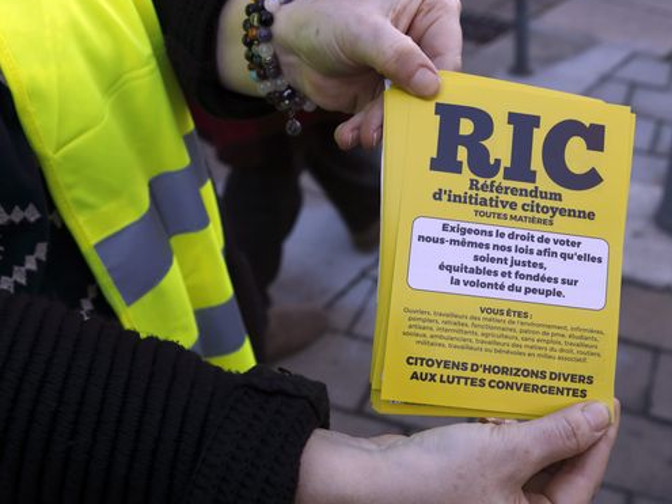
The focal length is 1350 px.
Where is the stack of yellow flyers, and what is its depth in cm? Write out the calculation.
Pixel: (498, 249)
Opposite edges: (479, 415), (520, 86)
Apparent size = √((520 − 479)² + (415 − 86)²) = 332 px
Actual size ≈ 20.5 cm
Distance from the camera = focal length × actual size / apparent size = 1350 × 20.5 / 332 = 83.4 cm
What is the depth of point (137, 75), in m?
0.889
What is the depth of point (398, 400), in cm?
83.8
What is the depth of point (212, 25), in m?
0.964
